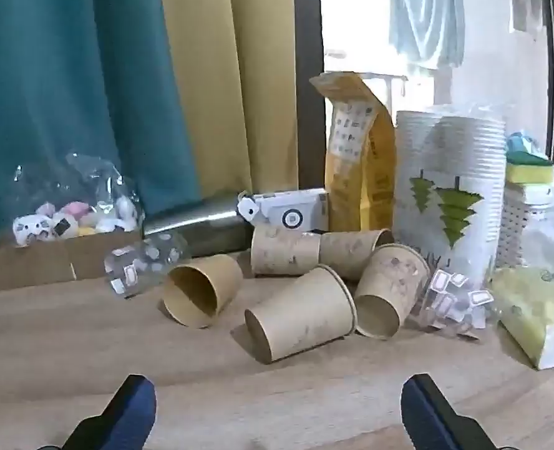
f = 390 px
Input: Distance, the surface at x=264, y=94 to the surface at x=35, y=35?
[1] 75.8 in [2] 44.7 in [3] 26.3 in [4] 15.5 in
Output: 4
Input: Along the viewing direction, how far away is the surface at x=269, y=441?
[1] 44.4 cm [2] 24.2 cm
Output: 2
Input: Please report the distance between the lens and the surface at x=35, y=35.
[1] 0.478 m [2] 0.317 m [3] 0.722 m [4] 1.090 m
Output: 1
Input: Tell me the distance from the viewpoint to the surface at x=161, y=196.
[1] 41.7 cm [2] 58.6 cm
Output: 2
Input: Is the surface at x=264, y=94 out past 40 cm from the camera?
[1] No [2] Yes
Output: 2
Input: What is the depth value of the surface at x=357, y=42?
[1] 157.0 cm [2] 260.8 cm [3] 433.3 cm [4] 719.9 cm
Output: 1
